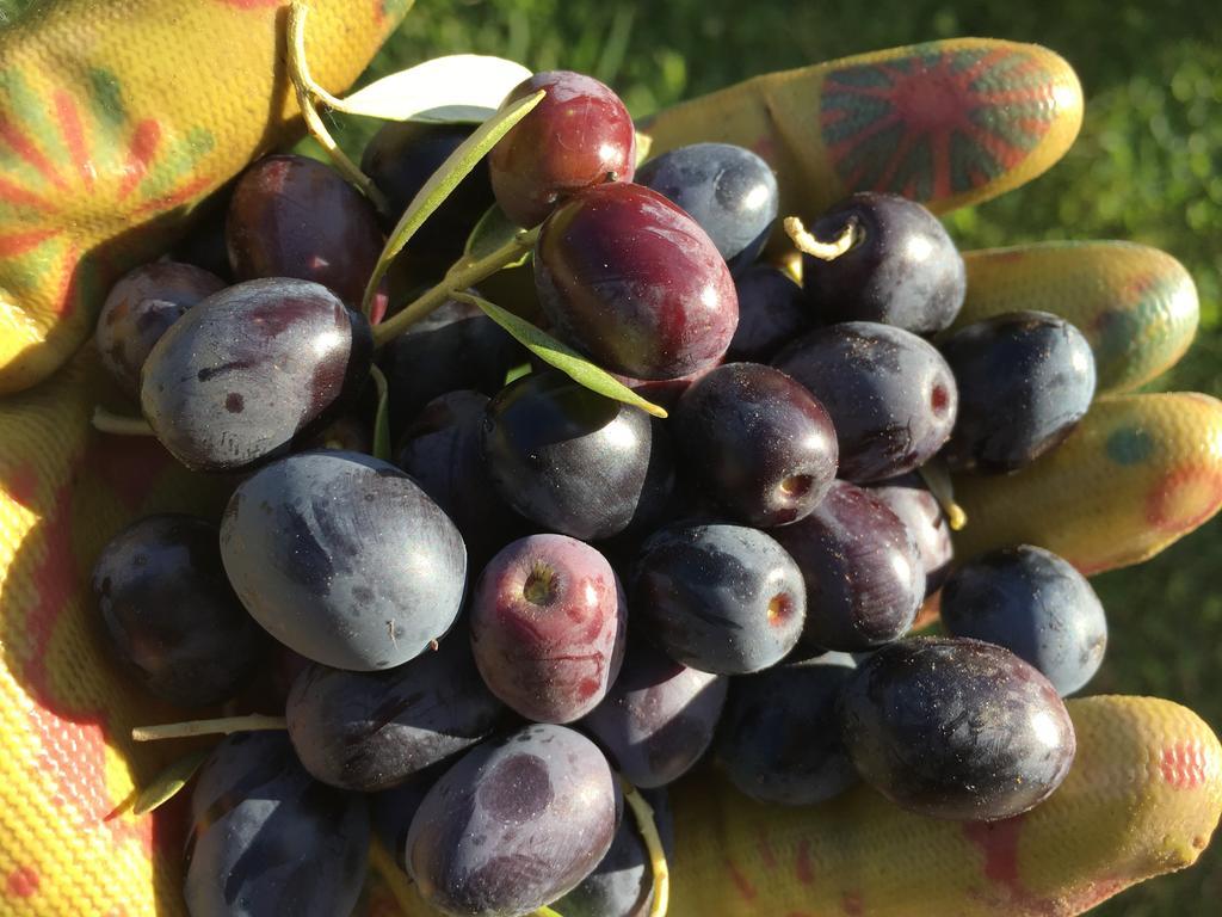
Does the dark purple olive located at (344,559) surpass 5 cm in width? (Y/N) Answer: N
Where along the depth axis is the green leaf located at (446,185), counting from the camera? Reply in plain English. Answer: The camera is 17.5 cm from the green leaf located at (446,185).
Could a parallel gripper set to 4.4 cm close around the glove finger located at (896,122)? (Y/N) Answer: Y
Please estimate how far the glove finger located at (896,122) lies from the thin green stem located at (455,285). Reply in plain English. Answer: They're about 7.4 cm apart.
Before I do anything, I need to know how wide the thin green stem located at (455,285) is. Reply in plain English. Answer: It's about 0.2 cm across.
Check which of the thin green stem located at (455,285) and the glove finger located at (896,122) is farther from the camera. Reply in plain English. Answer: The more distant is the glove finger.
